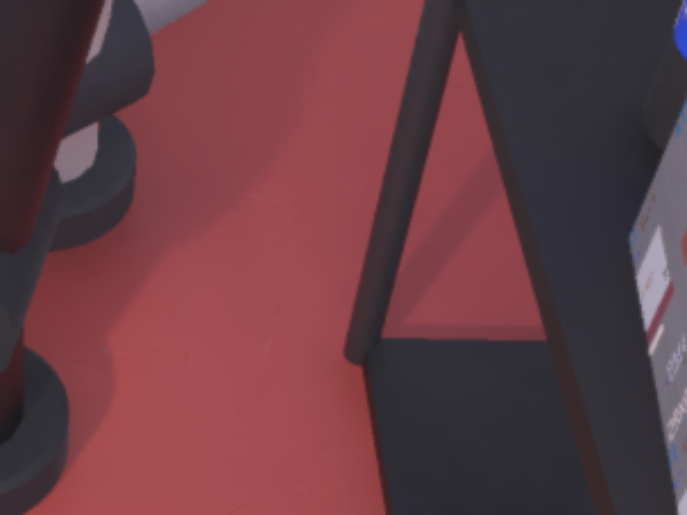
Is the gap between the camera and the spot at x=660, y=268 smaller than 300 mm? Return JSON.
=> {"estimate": false}
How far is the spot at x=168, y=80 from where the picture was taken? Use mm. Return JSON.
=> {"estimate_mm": 1003}
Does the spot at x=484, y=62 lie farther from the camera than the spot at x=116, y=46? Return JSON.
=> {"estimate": false}
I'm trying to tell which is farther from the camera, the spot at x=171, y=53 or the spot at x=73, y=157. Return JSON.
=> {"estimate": "spot at x=171, y=53"}
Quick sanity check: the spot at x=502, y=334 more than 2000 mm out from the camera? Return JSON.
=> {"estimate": false}
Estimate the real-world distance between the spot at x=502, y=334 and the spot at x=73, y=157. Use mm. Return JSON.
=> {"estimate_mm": 273}
